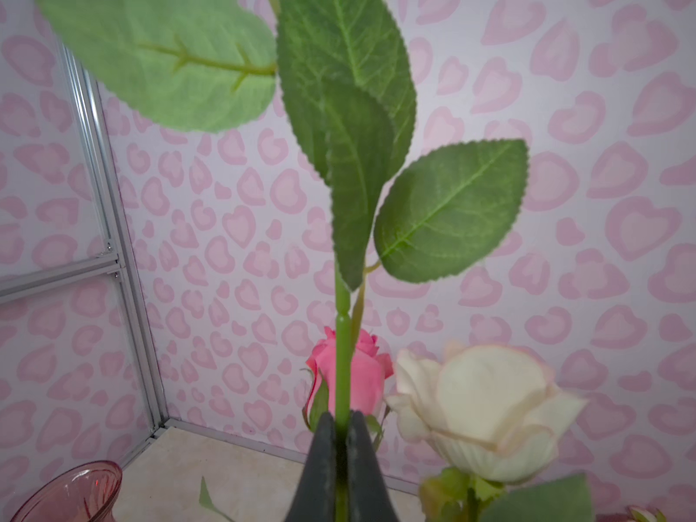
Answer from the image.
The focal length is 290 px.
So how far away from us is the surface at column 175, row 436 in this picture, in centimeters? 66.1 cm
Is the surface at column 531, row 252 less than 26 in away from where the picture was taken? yes
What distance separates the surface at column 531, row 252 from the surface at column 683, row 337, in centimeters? 20.9 cm
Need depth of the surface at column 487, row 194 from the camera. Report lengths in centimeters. 7.2 cm
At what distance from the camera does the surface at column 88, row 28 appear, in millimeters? 59 mm
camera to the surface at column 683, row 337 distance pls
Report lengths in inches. 15.7 in
